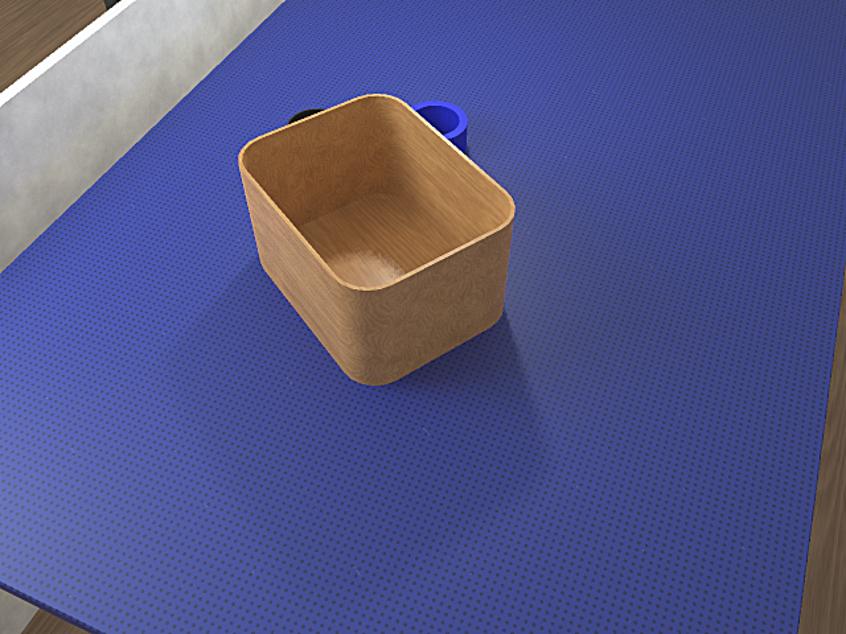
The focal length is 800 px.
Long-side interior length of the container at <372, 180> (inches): 11.6 in
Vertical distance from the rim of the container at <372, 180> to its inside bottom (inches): 6.7 in
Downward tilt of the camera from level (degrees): 50 degrees
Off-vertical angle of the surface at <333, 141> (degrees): 0 degrees
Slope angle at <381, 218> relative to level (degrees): 0 degrees
